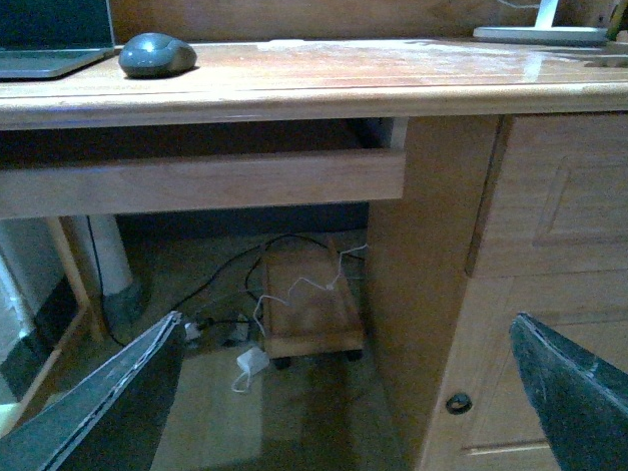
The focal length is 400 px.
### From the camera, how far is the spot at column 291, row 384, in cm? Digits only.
100.8

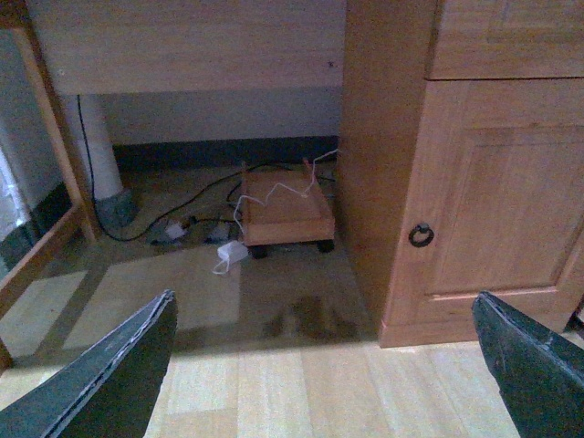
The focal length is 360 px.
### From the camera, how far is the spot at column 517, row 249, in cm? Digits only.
62.2

